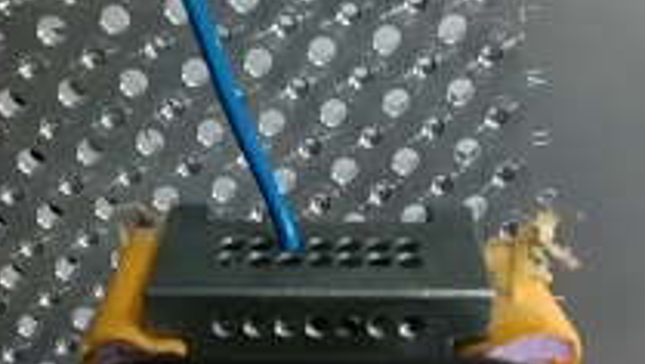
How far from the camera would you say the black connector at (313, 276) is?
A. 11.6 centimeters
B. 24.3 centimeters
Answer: A.
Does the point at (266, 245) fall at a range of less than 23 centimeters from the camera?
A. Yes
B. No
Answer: A.
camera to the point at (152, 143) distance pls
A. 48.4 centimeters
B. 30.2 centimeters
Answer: B.
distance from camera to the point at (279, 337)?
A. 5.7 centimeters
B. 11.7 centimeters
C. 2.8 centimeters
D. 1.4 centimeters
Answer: B.
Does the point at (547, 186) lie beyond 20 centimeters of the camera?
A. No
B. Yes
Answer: B.
